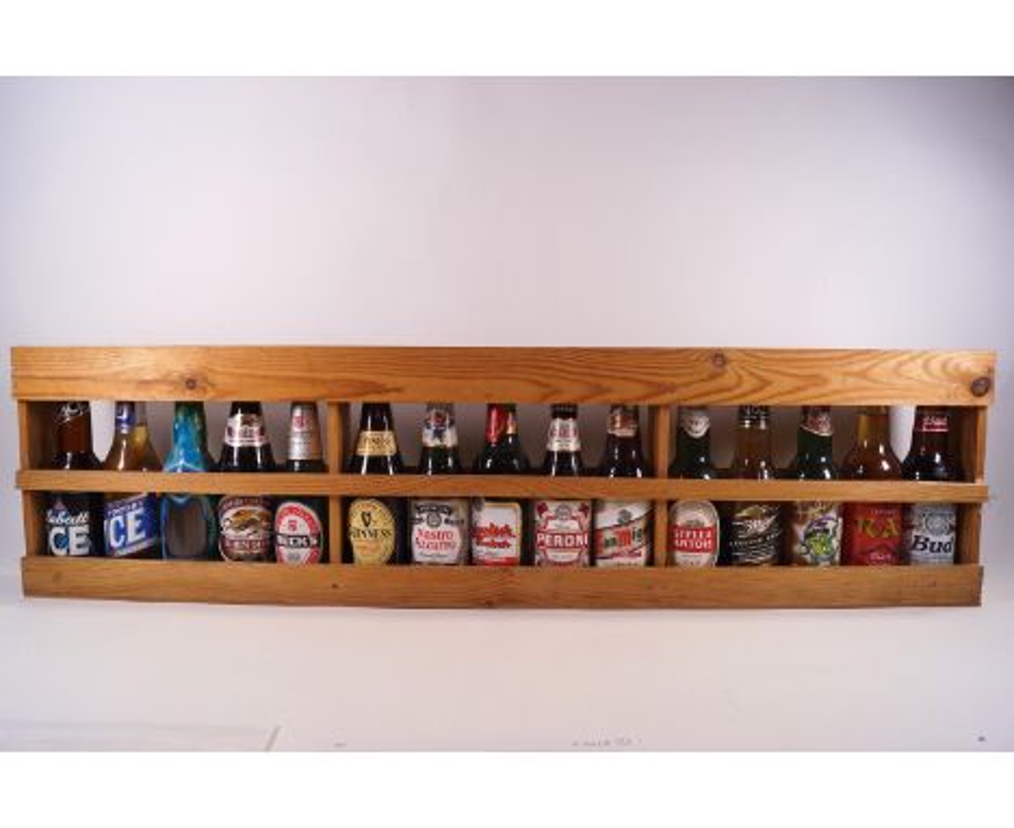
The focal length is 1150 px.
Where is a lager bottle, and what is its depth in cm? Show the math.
Pixel: (499, 512)
Opposite edges: (499, 564), (501, 404)
Apparent size = √((501 − 499)² + (564 − 404)²) = 160 px
Physical size ≈ 17.9 cm
Depth = focal length × physical size / apparent size = 1150 × 17.9 / 160 = 128.7 cm
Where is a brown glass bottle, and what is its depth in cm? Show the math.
Pixel: (622, 514)
Opposite edges: (622, 406), (622, 564)
Apparent size = 564 − 406 = 158 px
Physical size ≈ 17.6 cm
Depth = focal length × physical size / apparent size = 1150 × 17.6 / 158 = 128.1 cm
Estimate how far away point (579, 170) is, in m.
1.428
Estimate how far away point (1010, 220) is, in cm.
144.1
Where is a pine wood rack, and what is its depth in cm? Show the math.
Pixel: (497, 382)
Opposite edges: (20, 460), (982, 469)
Apparent size = √((982 − 20)² + (469 − 460)²) = 962 px
Physical size ≈ 106.6 cm
Depth = focal length × physical size / apparent size = 1150 × 106.6 / 962 = 127.4 cm
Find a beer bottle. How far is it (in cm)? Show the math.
Pixel: (302, 508)
Opposite edges: (300, 562), (306, 404)
Apparent size = √((306 − 300)² + (562 − 404)²) = 158 px
Physical size ≈ 17.7 cm
Depth = focal length × physical size / apparent size = 1150 × 17.7 / 158 = 128.8 cm
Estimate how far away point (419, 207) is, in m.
1.433
